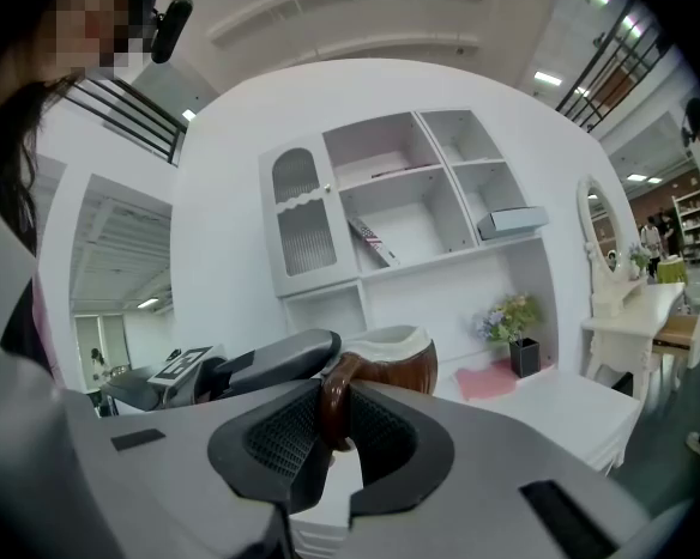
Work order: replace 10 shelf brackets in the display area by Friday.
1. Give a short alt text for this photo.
Gripper holding a brown and white object near white shelves
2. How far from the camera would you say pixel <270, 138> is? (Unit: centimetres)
About 105.3 centimeters
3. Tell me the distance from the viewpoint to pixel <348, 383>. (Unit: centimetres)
About 9.4 centimeters
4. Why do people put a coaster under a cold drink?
To protect the table from moisture
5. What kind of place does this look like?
A large indoor room with furniture displays
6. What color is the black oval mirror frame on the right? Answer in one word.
White
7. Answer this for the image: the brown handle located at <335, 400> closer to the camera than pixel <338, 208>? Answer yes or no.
Yes
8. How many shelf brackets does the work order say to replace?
10 shelf brackets
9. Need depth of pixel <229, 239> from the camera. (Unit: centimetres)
About 102.5 centimeters
